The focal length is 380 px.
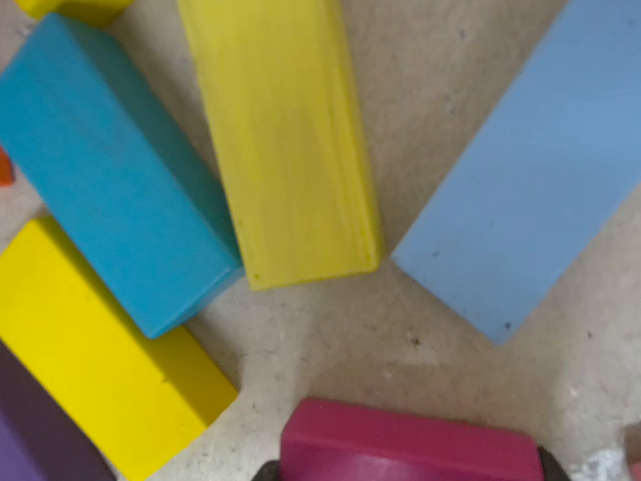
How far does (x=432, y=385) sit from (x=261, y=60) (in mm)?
78

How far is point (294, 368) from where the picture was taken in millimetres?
103

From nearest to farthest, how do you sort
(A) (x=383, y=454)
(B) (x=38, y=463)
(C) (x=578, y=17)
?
(C) (x=578, y=17), (A) (x=383, y=454), (B) (x=38, y=463)

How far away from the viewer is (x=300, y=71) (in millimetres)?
76

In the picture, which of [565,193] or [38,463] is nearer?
[565,193]

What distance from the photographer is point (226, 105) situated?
0.082 m

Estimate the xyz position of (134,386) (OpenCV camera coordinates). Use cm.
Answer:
(-4.3, 3.3, 10.0)

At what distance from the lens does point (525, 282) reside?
6.7cm

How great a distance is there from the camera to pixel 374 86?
85mm

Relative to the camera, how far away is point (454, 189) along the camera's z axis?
0.069 m

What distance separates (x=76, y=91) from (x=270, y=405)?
3.16 inches

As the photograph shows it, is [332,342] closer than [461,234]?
No

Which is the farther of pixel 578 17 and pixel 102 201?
pixel 102 201

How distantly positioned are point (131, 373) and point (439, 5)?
10.4 cm

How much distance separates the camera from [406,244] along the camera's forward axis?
0.073 metres

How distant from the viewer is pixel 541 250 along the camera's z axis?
6.5 cm

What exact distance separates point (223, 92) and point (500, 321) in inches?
2.72

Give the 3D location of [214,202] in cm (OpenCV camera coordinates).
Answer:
(-2.3, -0.8, 9.4)

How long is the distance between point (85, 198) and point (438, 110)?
0.079 metres

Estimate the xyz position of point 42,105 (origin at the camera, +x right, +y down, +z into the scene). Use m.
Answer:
(-0.056, -0.026, 0.094)

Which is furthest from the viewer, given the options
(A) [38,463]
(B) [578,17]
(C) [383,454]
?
(A) [38,463]

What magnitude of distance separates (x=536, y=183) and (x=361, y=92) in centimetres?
4.3

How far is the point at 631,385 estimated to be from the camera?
0.075 meters
